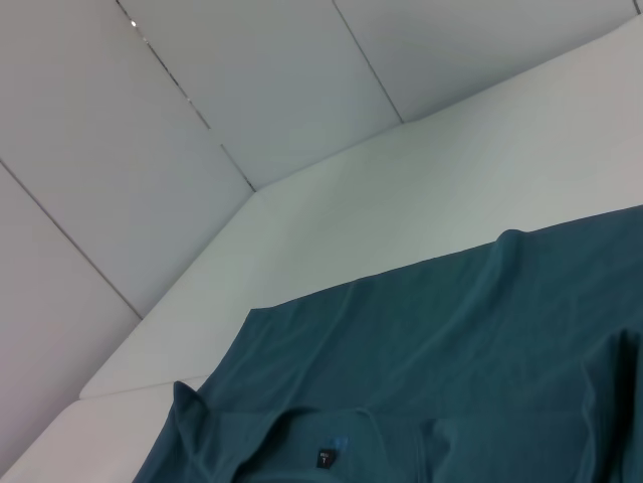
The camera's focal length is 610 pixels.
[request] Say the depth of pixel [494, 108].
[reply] 87.7 centimeters
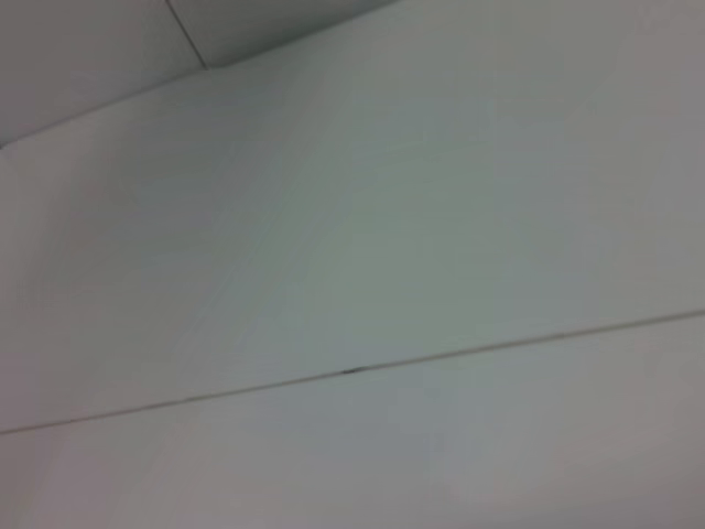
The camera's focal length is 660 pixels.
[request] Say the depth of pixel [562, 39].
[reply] 56.8 centimeters
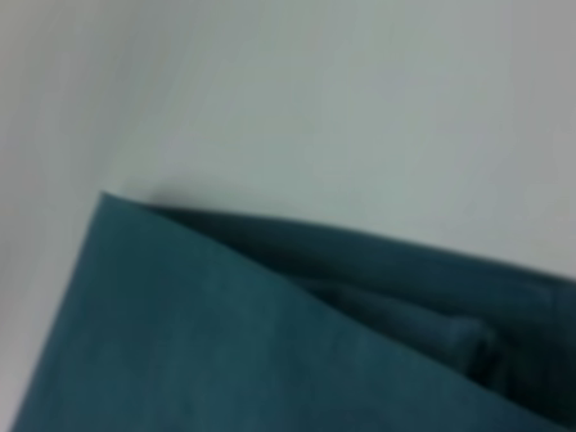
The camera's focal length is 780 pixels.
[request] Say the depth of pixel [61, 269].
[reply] 44.5 centimeters
